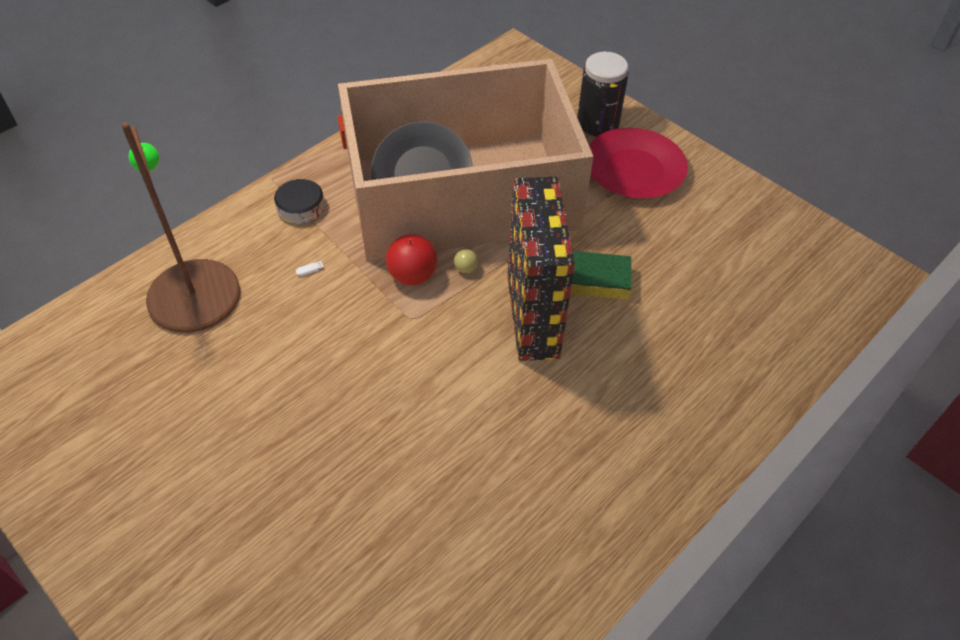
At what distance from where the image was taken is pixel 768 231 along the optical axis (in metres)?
1.506

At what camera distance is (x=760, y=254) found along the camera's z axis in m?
1.473

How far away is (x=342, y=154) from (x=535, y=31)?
1.826 meters

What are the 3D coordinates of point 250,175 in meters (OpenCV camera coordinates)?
(-0.728, -0.459, 2.709)

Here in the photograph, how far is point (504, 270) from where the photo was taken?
4.735 feet

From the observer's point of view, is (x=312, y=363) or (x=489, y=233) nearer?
(x=312, y=363)

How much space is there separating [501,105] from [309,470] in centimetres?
75.4

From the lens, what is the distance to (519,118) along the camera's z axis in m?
1.594

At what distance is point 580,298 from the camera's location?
1.409 metres

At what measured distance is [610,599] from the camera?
43.59 inches

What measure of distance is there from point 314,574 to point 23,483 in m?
0.440

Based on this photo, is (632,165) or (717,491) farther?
(632,165)

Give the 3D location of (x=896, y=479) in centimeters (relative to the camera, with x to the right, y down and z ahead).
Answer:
(102.3, 39.2, 209.6)

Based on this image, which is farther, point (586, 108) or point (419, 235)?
point (586, 108)

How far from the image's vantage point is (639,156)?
5.285 feet

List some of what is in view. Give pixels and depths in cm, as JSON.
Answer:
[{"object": "jar", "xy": [602, 93], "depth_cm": 156.2}, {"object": "ball", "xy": [465, 261], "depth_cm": 140.6}]

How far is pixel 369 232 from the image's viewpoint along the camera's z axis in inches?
54.96

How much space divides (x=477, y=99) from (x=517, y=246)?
1.358 ft
